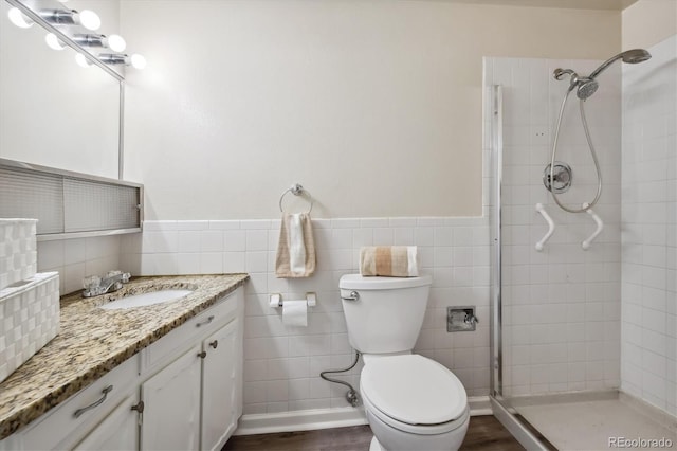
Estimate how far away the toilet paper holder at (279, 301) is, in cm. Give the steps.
Opposite edges: (269, 301), (316, 299)
Actual size ≈ 25.1 cm
Apparent size = √((316 − 269)² + (301 − 299)²) = 47 px
Focal length ≈ 280 px
Distance from the camera = focal length × actual size ÷ apparent size = 280 × 25.1 ÷ 47 = 149.5 cm
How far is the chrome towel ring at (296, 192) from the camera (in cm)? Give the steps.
Opposite edges: (278, 201), (313, 201)
Actual size ≈ 19.4 cm
Apparent size = 313 − 278 = 35 px
Distance from the camera = focal length × actual size ÷ apparent size = 280 × 19.4 ÷ 35 = 155.2 cm
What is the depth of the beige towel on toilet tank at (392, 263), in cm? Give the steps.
Opposite edges: (358, 262), (418, 262)
Actual size ≈ 30.3 cm
Apparent size = 418 − 358 = 60 px
Distance from the camera = focal length × actual size ÷ apparent size = 280 × 30.3 ÷ 60 = 141.4 cm
